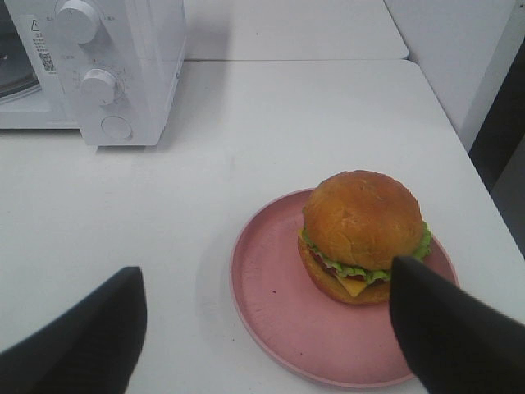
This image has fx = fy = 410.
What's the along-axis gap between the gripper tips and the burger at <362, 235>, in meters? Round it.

About 0.20m.

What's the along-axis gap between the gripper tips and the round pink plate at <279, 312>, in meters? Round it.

About 0.22m.

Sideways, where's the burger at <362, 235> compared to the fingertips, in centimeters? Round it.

For the burger at <362, 235>: 8cm right.

